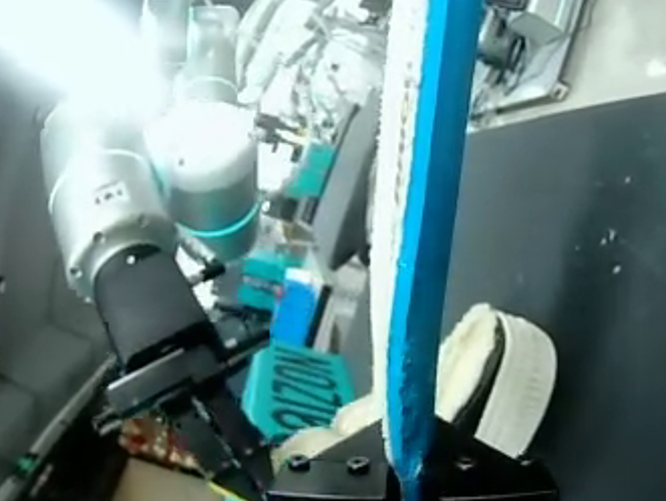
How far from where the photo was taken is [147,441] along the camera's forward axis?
3.51 metres

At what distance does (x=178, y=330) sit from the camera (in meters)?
0.24

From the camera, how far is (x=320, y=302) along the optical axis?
1.49 metres

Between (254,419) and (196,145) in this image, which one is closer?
(196,145)

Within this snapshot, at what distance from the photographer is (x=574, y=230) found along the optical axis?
10.03 inches

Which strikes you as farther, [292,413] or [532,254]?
[292,413]

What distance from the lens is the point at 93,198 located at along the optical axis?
0.883ft

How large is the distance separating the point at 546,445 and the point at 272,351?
532 millimetres

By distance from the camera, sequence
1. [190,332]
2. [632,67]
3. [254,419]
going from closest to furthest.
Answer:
[190,332] < [254,419] < [632,67]

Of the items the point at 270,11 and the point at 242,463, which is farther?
the point at 270,11

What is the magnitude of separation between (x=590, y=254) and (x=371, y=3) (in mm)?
4189

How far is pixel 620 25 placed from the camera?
4.099ft

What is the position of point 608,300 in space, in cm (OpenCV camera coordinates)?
(15.5, 2.8, 20.4)

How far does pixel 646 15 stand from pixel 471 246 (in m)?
1.52

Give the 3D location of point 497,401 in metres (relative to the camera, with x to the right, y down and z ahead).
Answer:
(0.090, 0.084, 0.212)

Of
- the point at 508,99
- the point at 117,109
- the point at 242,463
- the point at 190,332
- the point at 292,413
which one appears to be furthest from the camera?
the point at 508,99

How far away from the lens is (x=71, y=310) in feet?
13.44

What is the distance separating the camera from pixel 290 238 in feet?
18.05

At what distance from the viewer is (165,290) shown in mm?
260

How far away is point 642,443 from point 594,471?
0.114ft

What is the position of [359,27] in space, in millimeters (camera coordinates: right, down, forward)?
(170, -2126, 3658)

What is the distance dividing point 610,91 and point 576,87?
0.25 metres

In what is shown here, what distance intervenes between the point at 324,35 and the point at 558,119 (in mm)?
1995
